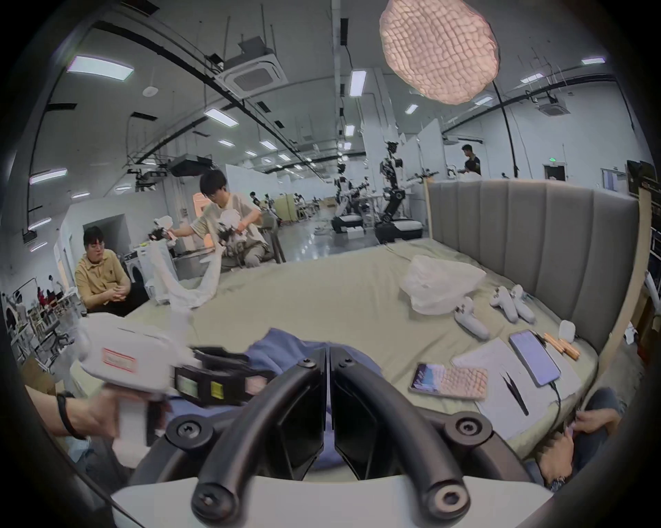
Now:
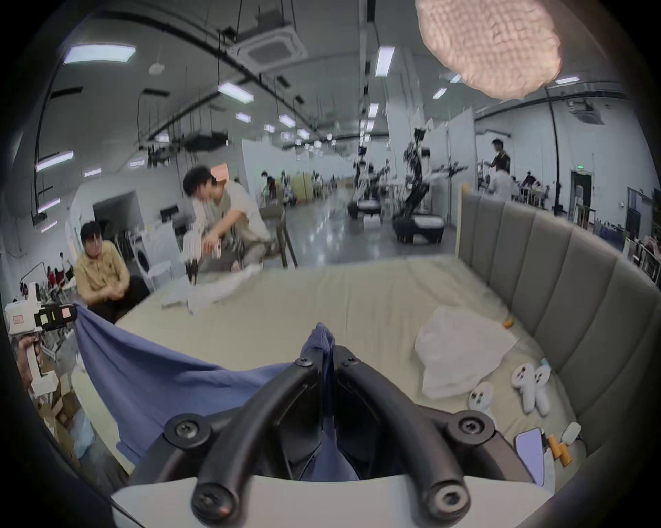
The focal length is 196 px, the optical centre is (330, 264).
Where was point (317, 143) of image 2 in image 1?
[297, 167]
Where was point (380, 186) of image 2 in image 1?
[361, 200]
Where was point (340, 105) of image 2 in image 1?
[318, 128]
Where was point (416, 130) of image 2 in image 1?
[389, 143]
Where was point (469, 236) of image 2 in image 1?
[437, 217]
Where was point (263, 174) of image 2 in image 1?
[251, 194]
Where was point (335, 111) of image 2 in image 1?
[313, 133]
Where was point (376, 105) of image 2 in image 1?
[352, 126]
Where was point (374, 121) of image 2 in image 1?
[351, 141]
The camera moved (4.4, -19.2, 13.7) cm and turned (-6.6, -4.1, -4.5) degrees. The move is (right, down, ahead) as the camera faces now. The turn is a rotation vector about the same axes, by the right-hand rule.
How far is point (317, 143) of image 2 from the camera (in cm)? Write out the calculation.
In image 1: (297, 167)
Lens distortion: too large to triangulate
Depth by eye ≈ 649.2 cm
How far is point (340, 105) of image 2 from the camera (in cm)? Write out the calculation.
In image 1: (318, 128)
Lens distortion: too large to triangulate
Depth by eye ≈ 566.6 cm
